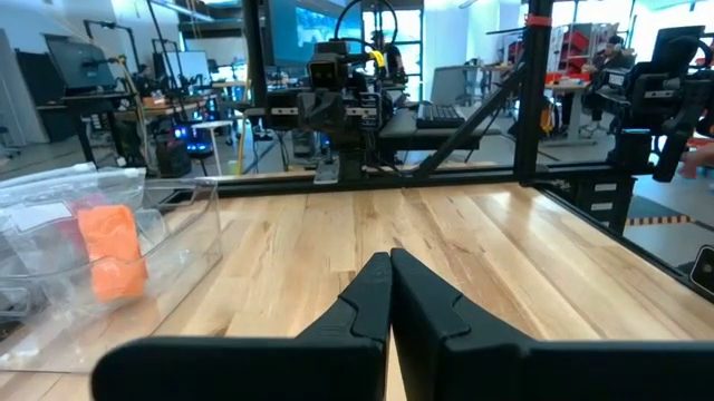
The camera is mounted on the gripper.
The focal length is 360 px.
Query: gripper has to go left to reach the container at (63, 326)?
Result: Yep.
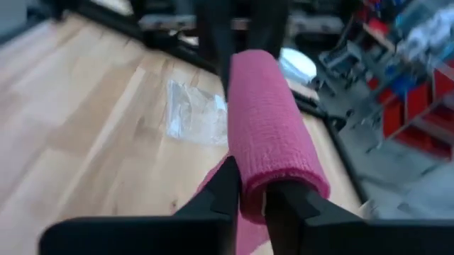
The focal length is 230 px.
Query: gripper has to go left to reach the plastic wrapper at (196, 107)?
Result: Yep.
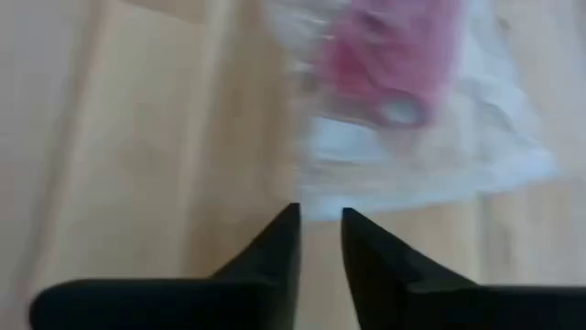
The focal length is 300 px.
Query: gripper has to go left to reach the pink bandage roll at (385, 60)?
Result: Nope.
